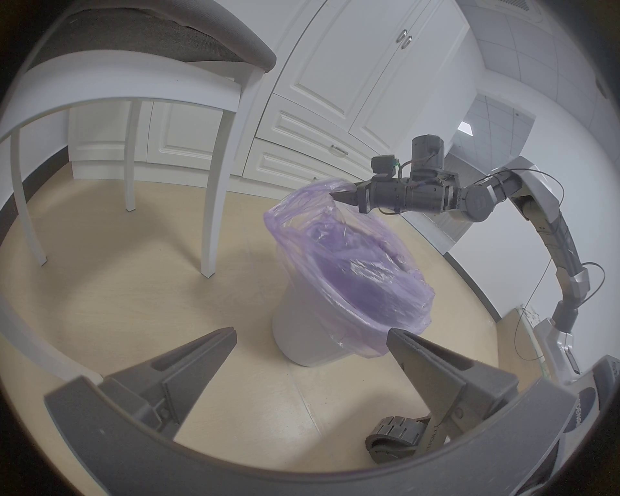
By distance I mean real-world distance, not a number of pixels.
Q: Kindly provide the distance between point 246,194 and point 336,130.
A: 51.6 centimeters
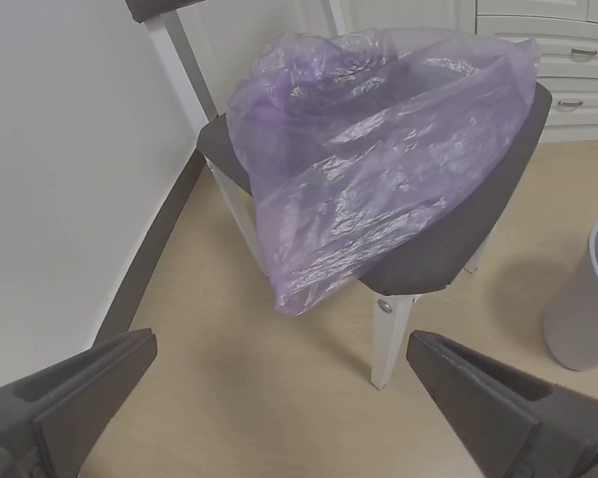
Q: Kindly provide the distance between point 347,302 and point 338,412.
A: 23.4 centimeters
